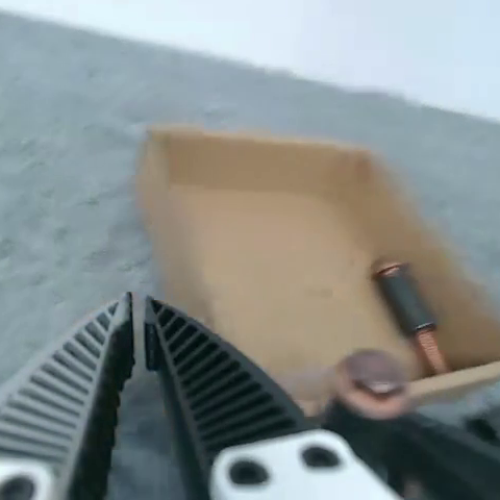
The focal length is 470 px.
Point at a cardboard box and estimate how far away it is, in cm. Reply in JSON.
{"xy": [269, 229], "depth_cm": 28.0}
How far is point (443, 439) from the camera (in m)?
0.126
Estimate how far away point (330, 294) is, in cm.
26.3
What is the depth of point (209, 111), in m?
0.357
